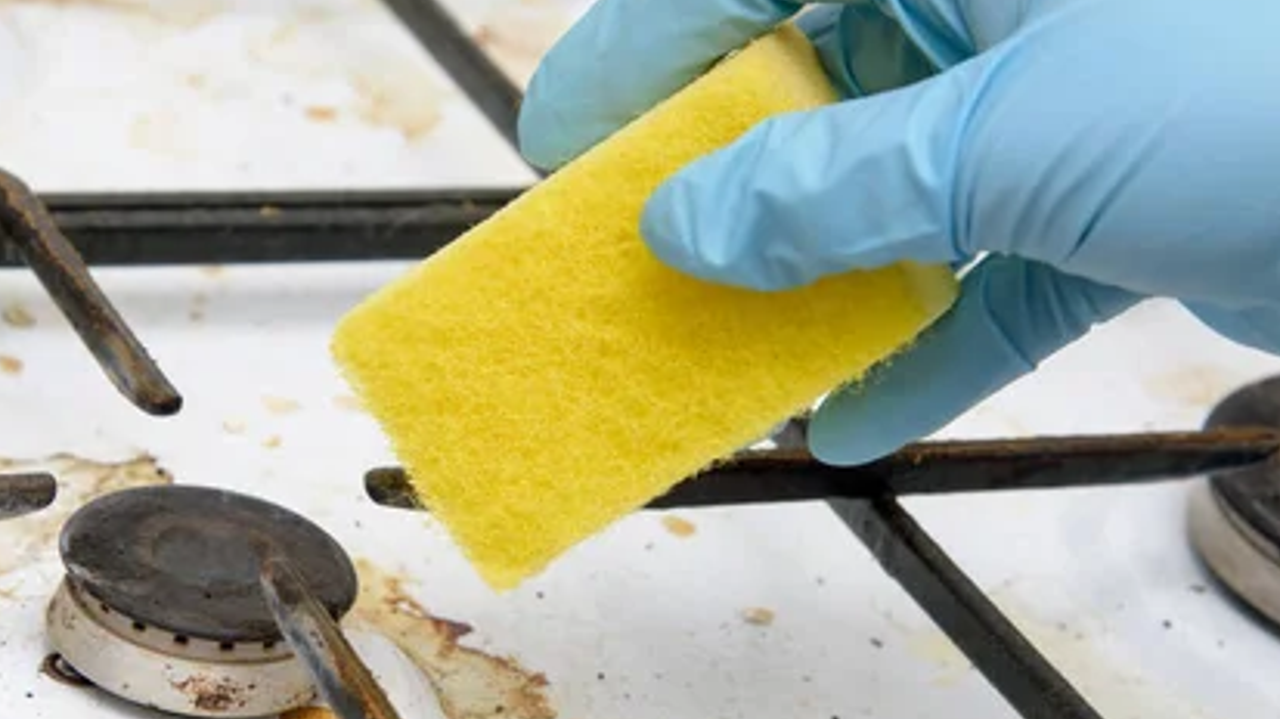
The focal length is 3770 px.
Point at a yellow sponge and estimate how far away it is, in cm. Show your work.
Location: (605, 339)
Edges: (407, 463), (835, 97)
Size in pixels = sqrt((835 - 407)^2 + (463 - 97)^2) = 563 px
Real size: about 8.9 cm
Depth = focal length * real size / size in pixels = 3770 * 8.9 / 563 = 59.6 cm
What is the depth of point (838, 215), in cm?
58.3
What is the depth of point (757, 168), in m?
0.59
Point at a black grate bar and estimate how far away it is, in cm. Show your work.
Location: (940, 466)
Edges: (370, 497), (1275, 447)
Size in pixels = sqrt((1275 - 370)^2 + (497 - 447)^2) = 906 px
Real size: about 16.3 cm
Depth = focal length * real size / size in pixels = 3770 * 16.3 / 906 = 67.8 cm
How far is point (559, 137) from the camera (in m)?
0.67
